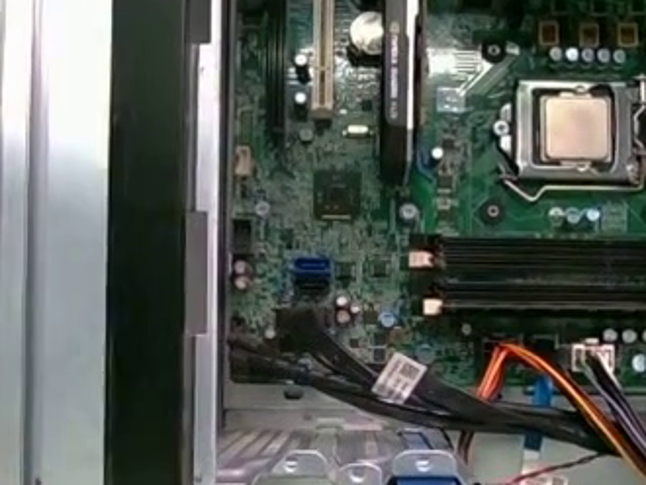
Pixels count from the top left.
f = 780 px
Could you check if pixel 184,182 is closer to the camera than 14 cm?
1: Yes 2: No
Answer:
2
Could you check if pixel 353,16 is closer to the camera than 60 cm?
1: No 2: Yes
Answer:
2
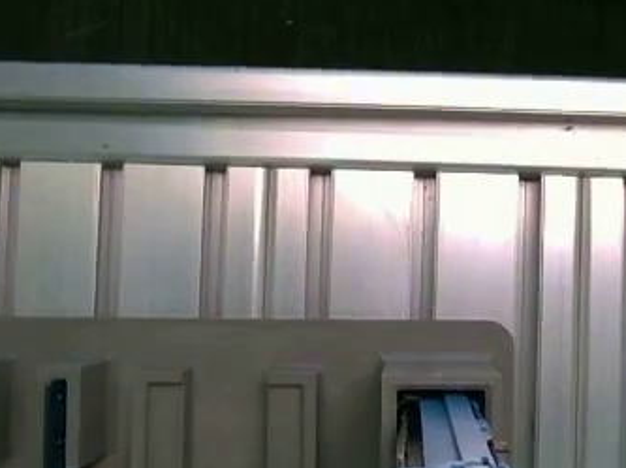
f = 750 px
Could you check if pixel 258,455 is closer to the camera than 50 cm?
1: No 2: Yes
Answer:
2
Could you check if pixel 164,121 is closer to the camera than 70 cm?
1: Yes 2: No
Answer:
1
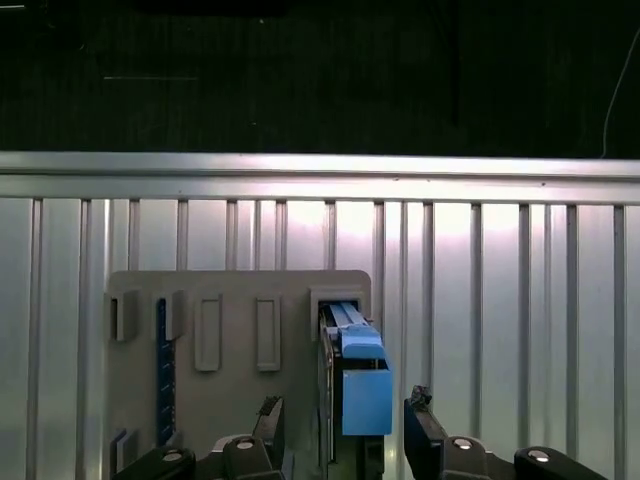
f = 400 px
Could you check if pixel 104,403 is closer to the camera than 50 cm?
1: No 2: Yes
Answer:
2
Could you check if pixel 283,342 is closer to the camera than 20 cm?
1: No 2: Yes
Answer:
1
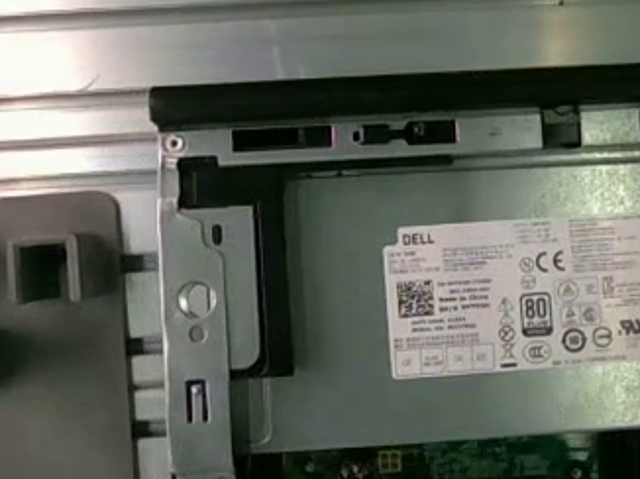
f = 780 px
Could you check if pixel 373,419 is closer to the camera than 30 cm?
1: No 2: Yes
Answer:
2
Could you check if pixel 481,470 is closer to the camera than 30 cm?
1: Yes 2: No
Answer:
2
